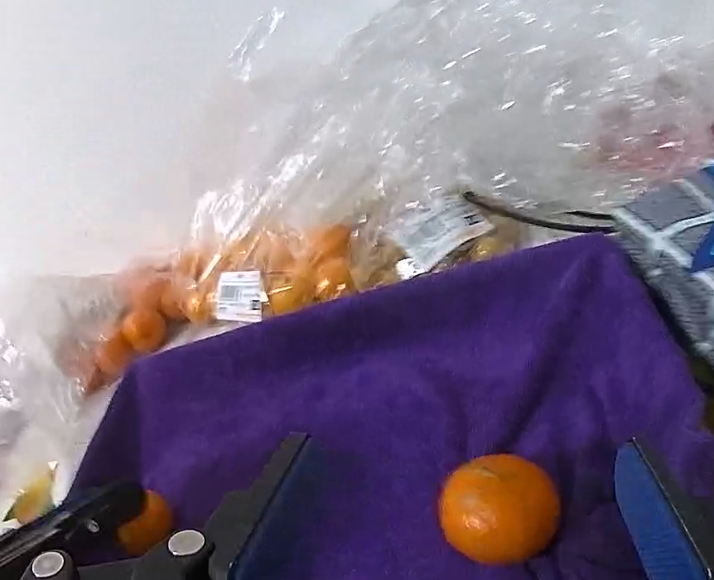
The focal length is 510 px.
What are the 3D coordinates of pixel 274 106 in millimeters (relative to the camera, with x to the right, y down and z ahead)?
(-71, -146, 390)

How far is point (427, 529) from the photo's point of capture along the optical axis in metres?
0.189

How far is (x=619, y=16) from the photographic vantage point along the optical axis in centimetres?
29.2

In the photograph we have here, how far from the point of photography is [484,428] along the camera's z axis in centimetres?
20.9

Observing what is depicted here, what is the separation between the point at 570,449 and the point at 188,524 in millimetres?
202

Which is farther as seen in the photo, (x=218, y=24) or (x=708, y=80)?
(x=218, y=24)

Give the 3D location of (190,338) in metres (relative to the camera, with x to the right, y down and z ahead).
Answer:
(-0.145, 0.040, 0.423)

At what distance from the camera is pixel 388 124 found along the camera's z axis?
35.4 cm

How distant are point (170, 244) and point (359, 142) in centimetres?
24.3

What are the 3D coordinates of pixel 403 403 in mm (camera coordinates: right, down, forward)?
(22, 57, 249)

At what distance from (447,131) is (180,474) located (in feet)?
0.924

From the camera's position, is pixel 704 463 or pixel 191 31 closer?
pixel 704 463

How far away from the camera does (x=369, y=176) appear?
35.8 centimetres

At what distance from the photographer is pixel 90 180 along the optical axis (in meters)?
0.471

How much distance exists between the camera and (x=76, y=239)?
519 mm

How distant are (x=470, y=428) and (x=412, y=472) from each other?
1.27 inches

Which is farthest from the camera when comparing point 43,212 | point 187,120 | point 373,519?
point 43,212

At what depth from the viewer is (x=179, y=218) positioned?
47.7 centimetres

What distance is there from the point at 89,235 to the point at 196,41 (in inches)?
9.92

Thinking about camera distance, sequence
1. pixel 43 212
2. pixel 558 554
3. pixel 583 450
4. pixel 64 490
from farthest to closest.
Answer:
pixel 43 212
pixel 64 490
pixel 583 450
pixel 558 554

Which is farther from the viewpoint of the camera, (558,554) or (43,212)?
(43,212)

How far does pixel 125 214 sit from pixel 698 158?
501mm

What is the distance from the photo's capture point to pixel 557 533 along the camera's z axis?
15.7 cm
